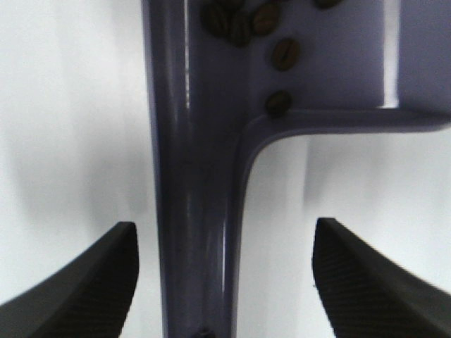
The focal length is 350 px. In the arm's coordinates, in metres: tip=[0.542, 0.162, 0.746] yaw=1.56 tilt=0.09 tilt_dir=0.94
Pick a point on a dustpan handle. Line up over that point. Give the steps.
Dustpan handle: at (194, 212)
Spot straight below the gripper: (219, 210)
Gap right in the image ≈ -0.010 m
Gap up in the image ≈ 0.000 m
Image right, in the arm's axes = (cos(yaw), sin(yaw)) = (cos(1.56), sin(1.56)) = (0.011, 1.000)
Image up, in the arm's axes = (-sin(yaw), cos(yaw)) = (-1.000, 0.011)
Move = gap right × image right + gap up × image up = -0.010 × (0.011, 1.000) + 0.000 × (-1.000, 0.011) = (0.000, -0.010) m
Goal = tip + move = (0.542, 0.162) + (0.000, -0.010) = (0.542, 0.152) m
Distance to move = √(0.000² + (-0.010)²) = 0.010 m
Already lined up (within 0.02 m)? 0.010 < 0.02, so yes
